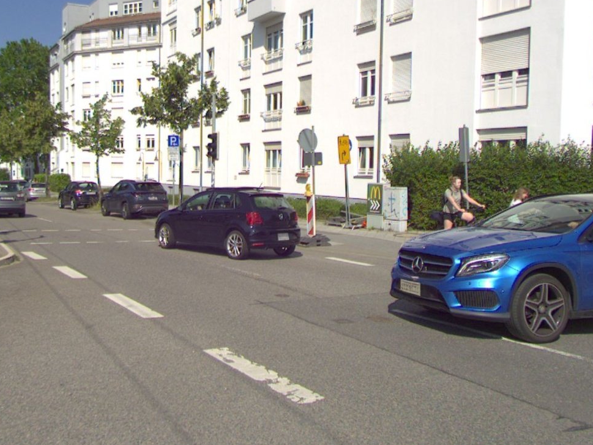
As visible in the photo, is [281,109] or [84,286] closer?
[84,286]

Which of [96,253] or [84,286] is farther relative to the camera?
[96,253]

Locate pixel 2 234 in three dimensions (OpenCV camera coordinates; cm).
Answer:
(-859, 35, 1677)

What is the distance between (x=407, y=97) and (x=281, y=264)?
496 inches

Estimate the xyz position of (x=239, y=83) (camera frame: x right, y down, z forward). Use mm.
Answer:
(-3112, -7275, 32733)

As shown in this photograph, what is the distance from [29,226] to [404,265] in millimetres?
16632

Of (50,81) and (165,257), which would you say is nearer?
(165,257)

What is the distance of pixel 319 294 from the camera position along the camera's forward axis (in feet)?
28.6

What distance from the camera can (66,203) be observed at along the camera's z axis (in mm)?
32907

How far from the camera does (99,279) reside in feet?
29.9

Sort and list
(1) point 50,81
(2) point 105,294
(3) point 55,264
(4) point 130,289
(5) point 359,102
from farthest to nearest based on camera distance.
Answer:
(1) point 50,81, (5) point 359,102, (3) point 55,264, (4) point 130,289, (2) point 105,294

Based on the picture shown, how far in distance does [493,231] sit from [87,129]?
1053 inches

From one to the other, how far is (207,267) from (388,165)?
475 inches

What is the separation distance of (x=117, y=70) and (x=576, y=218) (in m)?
59.4

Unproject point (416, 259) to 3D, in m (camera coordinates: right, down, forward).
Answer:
(1.34, 0.41, 7.26)

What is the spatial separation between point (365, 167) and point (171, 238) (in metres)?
14.1

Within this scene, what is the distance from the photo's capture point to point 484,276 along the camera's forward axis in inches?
253

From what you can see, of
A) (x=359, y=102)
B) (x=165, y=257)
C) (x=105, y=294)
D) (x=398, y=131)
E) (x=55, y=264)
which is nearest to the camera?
(x=105, y=294)

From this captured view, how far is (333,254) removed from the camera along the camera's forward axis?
14362 mm

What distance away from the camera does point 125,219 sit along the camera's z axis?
24.7 meters

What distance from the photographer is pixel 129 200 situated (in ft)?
80.2

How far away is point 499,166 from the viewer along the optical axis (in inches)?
706

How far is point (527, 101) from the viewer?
62.6 ft
